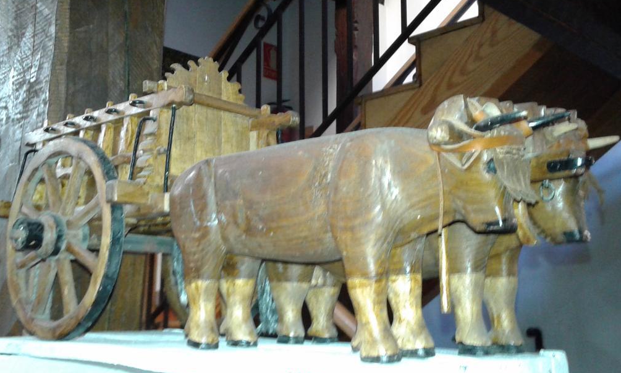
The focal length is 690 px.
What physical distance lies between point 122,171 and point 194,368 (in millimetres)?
493

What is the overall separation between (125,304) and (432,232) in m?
0.81

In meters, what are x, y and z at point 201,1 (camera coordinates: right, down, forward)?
(-0.78, -1.31, 4.82)

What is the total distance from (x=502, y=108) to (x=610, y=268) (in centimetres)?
219

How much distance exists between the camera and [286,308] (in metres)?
1.10

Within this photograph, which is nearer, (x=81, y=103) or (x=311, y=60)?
(x=81, y=103)

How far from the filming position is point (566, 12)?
172cm

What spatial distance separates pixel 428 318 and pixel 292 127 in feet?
7.49

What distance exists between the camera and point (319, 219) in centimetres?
89

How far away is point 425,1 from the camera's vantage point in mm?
4030

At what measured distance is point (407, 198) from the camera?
85 centimetres

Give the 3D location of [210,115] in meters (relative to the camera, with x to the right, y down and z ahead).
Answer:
(-0.18, -0.13, 1.23)

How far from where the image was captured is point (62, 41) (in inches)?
58.0

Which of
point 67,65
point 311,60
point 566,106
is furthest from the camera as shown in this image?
point 311,60

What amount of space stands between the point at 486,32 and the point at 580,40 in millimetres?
438

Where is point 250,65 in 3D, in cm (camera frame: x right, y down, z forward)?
(-43, -86, 485)

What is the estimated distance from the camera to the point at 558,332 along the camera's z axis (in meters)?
2.97

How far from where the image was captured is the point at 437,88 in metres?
2.27

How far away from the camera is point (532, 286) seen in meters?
3.07

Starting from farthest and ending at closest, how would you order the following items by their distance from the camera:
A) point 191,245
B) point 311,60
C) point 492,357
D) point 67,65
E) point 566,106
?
point 311,60, point 566,106, point 67,65, point 191,245, point 492,357

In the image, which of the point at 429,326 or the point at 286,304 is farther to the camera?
the point at 429,326

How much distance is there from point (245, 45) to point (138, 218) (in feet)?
13.1

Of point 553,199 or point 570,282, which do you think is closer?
point 553,199
